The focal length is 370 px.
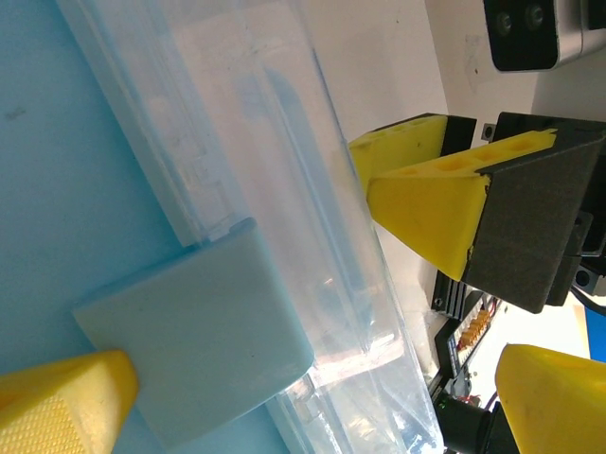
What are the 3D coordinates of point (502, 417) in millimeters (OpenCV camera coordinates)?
(238, 229, 440)

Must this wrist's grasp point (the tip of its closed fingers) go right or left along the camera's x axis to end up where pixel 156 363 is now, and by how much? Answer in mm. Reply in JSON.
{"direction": "left", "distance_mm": 41}

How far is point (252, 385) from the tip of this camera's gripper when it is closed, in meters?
0.026

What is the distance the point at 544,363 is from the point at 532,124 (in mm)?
119

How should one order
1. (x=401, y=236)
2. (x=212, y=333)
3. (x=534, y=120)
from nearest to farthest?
(x=212, y=333) < (x=401, y=236) < (x=534, y=120)

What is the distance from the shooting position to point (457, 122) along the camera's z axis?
19.1cm

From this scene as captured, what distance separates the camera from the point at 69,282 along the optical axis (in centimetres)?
9.6

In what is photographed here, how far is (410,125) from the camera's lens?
195 millimetres

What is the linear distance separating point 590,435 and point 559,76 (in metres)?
0.146

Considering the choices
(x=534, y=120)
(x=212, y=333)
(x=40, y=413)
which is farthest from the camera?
(x=534, y=120)

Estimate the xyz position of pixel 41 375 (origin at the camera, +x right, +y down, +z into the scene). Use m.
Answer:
(-0.053, 0.030, 0.075)

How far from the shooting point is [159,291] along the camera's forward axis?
9.9cm

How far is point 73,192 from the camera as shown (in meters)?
0.097

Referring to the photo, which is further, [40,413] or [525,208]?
[525,208]

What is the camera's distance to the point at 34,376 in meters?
0.075

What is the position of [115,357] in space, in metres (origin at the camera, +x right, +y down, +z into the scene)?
(-0.046, 0.032, 0.090)

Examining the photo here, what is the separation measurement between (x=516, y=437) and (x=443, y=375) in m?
0.500

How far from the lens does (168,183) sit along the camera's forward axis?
10.4 cm

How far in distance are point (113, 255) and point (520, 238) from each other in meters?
0.124

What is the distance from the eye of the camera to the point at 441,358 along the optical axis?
0.524m

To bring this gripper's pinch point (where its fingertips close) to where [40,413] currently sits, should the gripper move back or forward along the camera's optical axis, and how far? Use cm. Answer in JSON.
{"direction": "back", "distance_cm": 2.8}

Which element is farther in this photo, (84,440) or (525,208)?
(525,208)

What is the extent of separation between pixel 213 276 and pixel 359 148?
108mm

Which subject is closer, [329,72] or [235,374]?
[235,374]

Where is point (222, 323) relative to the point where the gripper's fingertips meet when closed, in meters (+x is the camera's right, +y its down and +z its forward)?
(-0.025, -0.007, 0.012)

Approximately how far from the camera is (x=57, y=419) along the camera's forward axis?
2.77 inches

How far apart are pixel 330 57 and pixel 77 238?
0.333 meters
